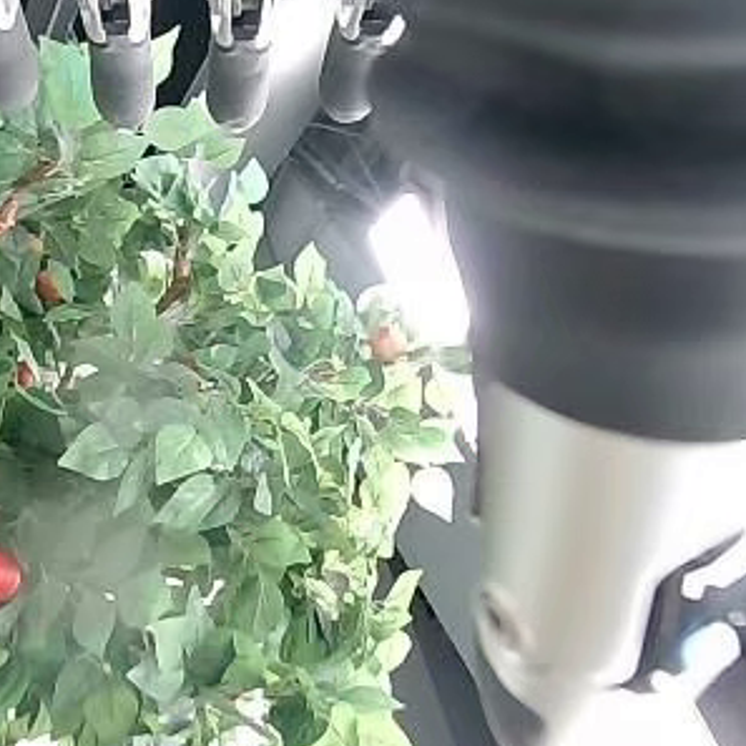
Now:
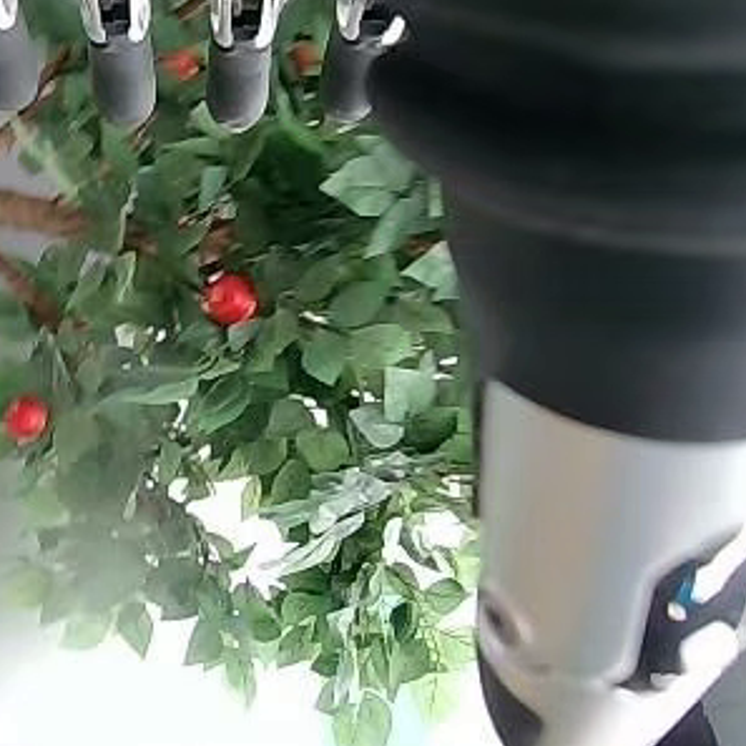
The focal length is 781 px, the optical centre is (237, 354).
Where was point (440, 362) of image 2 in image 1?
[206, 594]
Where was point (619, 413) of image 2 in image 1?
on the gripper
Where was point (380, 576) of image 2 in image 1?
out of view
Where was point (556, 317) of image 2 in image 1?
on the gripper
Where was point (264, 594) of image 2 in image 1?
out of view
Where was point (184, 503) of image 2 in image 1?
out of view
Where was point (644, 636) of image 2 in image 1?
on the gripper
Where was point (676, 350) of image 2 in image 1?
on the gripper
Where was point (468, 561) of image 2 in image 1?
out of view
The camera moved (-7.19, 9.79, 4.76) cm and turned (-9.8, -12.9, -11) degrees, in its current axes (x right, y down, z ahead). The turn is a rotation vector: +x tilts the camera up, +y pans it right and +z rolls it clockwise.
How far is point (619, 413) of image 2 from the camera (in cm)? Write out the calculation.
Match in image 1: it moves with the camera, so can't triangulate
Depth by eye ≈ 7.3 cm
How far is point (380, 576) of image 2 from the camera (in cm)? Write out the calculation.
Match in image 1: out of view, so can't triangulate
Depth by eye ≈ 85.6 cm
